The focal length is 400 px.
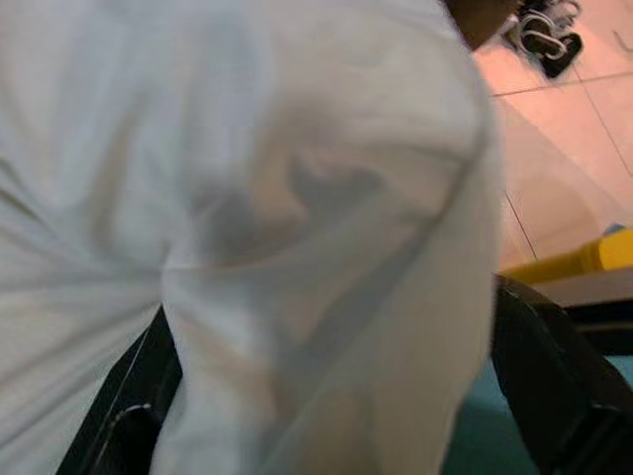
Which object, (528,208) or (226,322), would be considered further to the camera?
(528,208)

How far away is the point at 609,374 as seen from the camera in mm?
78

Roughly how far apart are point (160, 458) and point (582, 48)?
51.83 inches

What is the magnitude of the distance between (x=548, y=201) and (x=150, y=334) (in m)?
0.998

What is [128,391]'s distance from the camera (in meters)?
0.067

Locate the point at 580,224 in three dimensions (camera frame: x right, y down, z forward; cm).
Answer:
(60.0, -2.0, 91.0)

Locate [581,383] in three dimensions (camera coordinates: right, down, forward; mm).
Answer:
(46, 26, 70)

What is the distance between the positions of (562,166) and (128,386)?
3.548 feet

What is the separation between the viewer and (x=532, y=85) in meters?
0.987

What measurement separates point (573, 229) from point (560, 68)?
43.8 cm

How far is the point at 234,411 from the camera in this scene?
71 mm

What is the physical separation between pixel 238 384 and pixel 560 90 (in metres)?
1.205

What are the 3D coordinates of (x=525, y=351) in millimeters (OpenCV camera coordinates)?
(40, 23, 76)

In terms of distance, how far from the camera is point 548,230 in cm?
87.8

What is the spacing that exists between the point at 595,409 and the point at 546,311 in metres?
0.022

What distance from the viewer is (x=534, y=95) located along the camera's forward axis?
0.978m

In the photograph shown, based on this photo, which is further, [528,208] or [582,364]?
[528,208]

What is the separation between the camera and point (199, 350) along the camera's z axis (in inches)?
2.87

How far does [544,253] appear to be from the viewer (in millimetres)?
859

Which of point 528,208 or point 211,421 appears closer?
point 211,421

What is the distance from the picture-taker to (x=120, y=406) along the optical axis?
0.219ft
